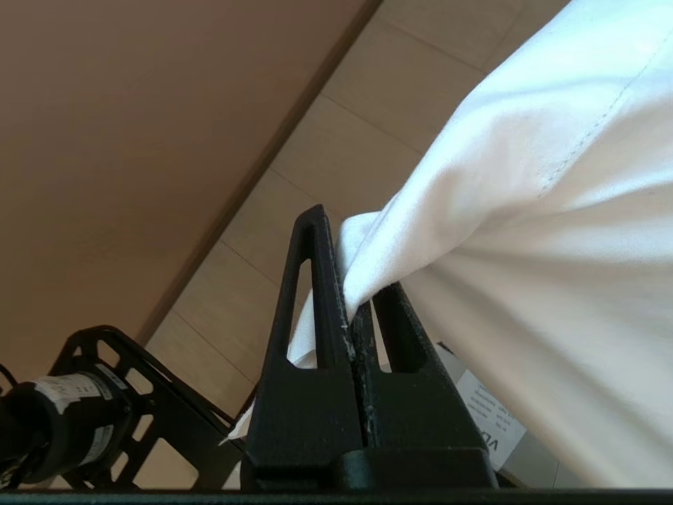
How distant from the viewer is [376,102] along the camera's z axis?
0.984m

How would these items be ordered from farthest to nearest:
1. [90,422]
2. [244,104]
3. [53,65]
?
1. [244,104]
2. [53,65]
3. [90,422]

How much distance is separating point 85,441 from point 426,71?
2.924 feet

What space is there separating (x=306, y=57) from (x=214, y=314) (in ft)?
2.006

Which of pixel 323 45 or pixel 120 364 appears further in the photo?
pixel 323 45

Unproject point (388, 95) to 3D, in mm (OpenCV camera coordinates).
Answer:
(110, -334, 978)

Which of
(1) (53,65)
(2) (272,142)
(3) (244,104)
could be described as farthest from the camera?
(2) (272,142)

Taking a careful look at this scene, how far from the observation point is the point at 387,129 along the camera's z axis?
972mm

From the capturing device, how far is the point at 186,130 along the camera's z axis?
0.720 m

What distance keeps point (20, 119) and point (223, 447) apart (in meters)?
0.433

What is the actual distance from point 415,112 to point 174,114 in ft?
1.656

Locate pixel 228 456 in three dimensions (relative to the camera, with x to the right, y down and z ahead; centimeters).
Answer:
(-10.2, 19.3, 41.8)

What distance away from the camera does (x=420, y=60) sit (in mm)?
965

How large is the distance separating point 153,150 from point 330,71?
1.511 ft

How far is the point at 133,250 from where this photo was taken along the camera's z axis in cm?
80.6

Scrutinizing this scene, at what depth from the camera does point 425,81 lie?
95.8cm

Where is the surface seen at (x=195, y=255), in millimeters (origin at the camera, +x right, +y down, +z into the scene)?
(-324, 7, 1017)

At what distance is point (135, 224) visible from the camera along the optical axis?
2.526 feet

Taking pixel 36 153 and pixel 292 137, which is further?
pixel 292 137

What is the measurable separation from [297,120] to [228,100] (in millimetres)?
263

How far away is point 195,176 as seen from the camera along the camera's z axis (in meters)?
0.815

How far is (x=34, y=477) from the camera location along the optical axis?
0.367 metres

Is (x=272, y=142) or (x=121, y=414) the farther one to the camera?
(x=272, y=142)
